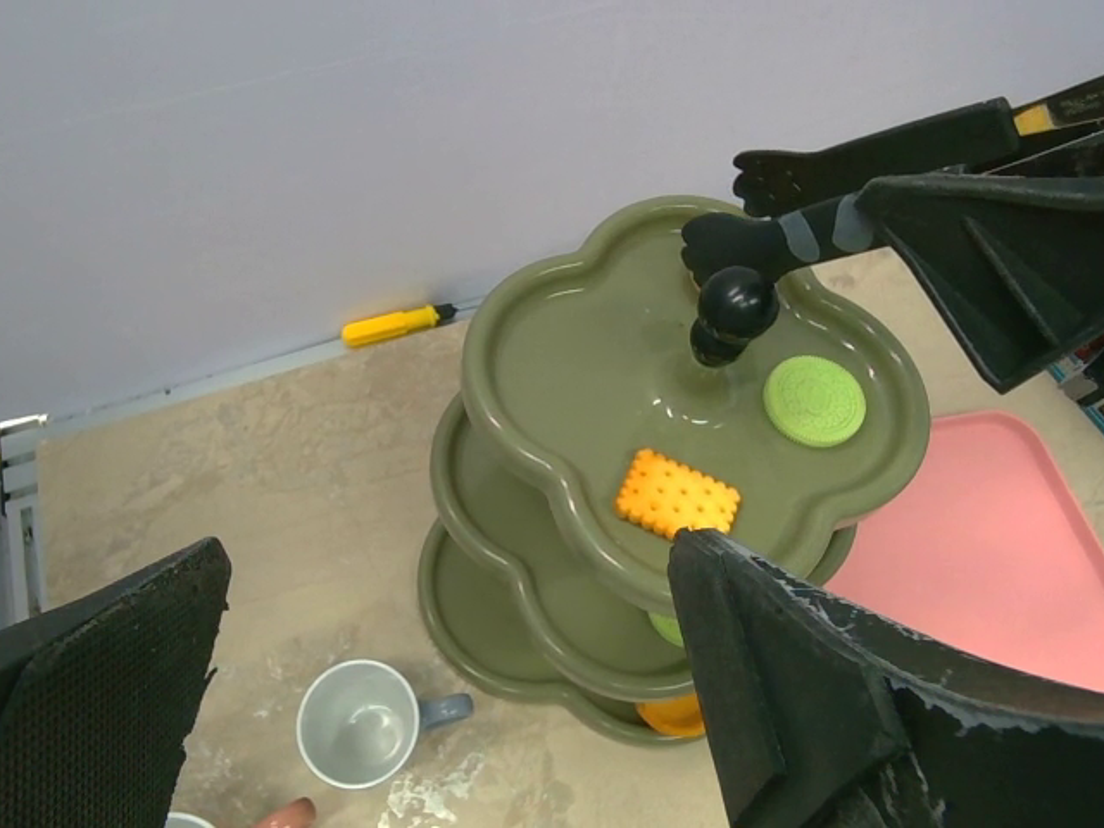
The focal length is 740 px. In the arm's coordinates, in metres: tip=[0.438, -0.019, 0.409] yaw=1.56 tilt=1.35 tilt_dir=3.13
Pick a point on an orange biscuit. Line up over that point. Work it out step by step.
Orange biscuit: at (673, 499)
Going straight down, the gripper lands at: (478, 751)
Gap right in the picture ≈ 0.080 m
Gap up in the picture ≈ 0.071 m
Picture right, in the arm's axes = (cos(yaw), sin(yaw)) = (cos(1.56), sin(1.56)) = (0.011, 1.000)
Picture up, in the arm's axes = (-sin(yaw), cos(yaw)) = (-1.000, 0.011)
Move = gap right × picture right + gap up × picture up = 0.080 × (0.011, 1.000) + 0.071 × (-1.000, 0.011) = (-0.070, 0.081) m
New position = tip + move = (0.438, -0.019) + (-0.070, 0.081) = (0.368, 0.062) m
Length of the move = √((-0.070)² + 0.081²) = 0.107 m
Lined up before the move (within 0.02 m)? 0.107 ≥ 0.02, so no
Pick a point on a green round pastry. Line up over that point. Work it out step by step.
Green round pastry: at (809, 392)
Going straight down, the gripper lands at: (478, 751)
Gap right in the picture ≈ 0.147 m
Gap up in the picture ≈ 0.123 m
Picture right, in the arm's axes = (cos(yaw), sin(yaw)) = (cos(1.56), sin(1.56)) = (0.011, 1.000)
Picture up, in the arm's axes = (-sin(yaw), cos(yaw)) = (-1.000, 0.011)
Move = gap right × picture right + gap up × picture up = 0.147 × (0.011, 1.000) + 0.123 × (-1.000, 0.011) = (-0.121, 0.148) m
New position = tip + move = (0.438, -0.019) + (-0.121, 0.148) = (0.317, 0.129) m
Length of the move = √((-0.121)² + 0.148²) = 0.191 m
Lined up before the move (within 0.02 m)? 0.191 ≥ 0.02, so no
